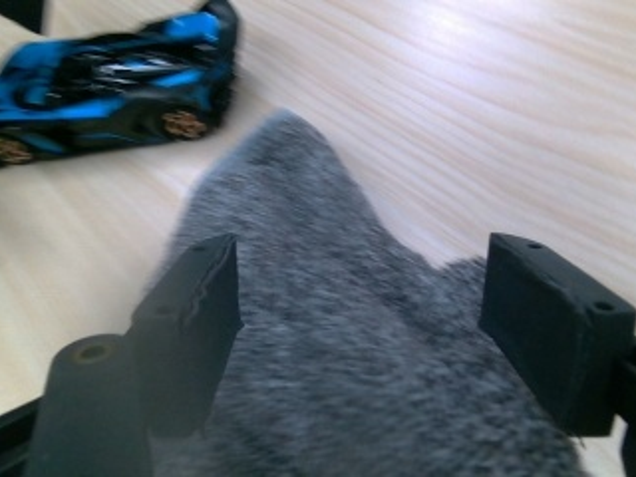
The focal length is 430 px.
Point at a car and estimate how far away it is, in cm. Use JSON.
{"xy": [114, 90], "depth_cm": 19.4}
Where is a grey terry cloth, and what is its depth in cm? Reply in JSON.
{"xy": [372, 388], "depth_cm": 11.7}
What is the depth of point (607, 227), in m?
0.159
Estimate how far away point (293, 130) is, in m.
0.185
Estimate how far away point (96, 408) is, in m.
0.053
